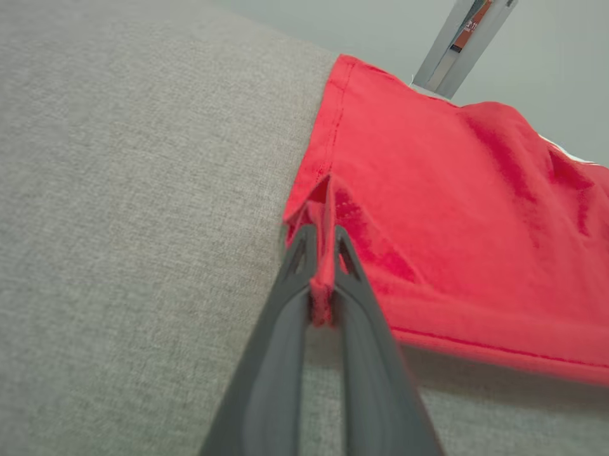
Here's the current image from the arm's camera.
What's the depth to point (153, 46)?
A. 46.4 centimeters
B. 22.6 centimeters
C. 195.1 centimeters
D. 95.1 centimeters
B

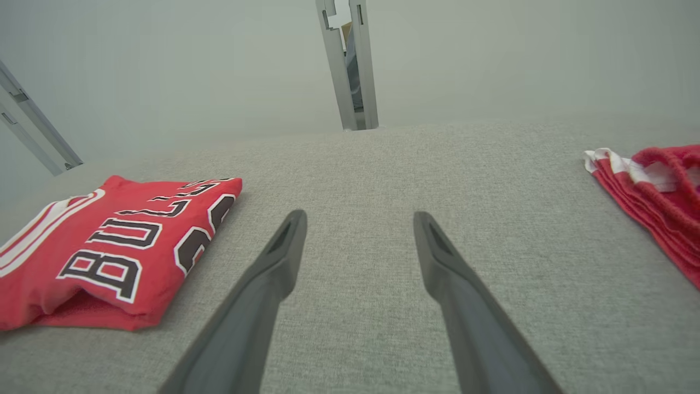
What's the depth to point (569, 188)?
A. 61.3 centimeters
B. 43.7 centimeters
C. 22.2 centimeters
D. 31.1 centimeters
C

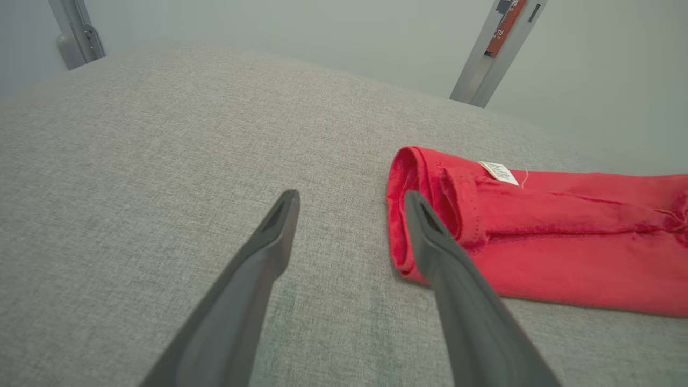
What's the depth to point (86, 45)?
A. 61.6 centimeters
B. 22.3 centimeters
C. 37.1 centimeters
A

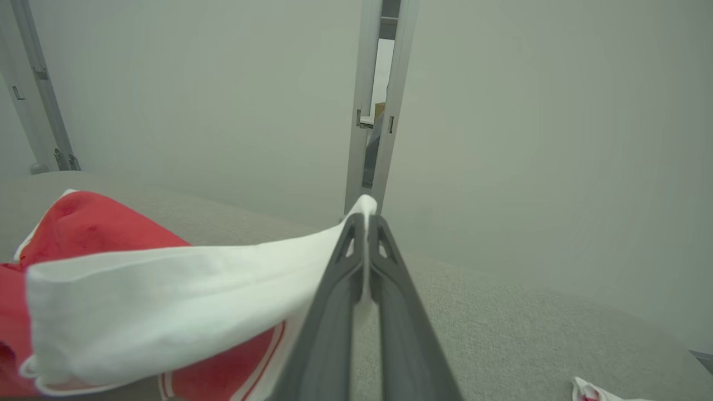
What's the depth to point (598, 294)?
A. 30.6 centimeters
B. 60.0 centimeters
B

